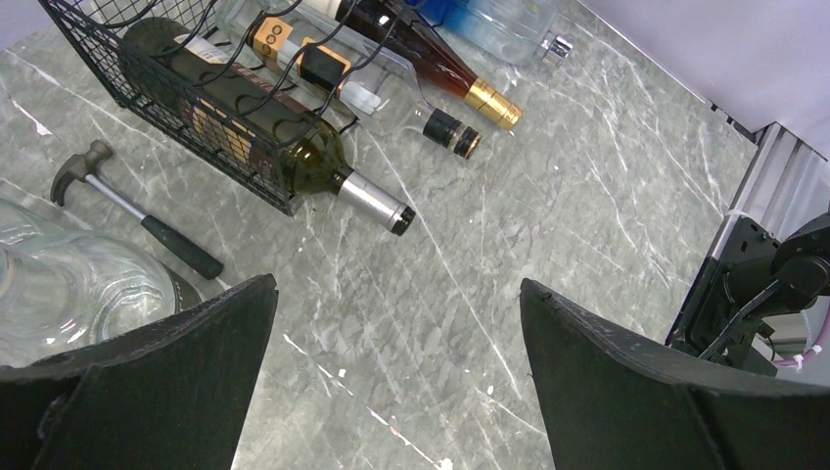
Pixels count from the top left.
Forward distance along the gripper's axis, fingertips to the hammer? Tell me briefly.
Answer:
198 mm more.
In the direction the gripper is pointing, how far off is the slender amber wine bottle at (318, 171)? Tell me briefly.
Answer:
Looks like 196 mm.
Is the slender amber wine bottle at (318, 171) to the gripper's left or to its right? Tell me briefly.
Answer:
Going by the photo, left.
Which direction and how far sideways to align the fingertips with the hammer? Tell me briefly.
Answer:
294 mm to the left, roughly.
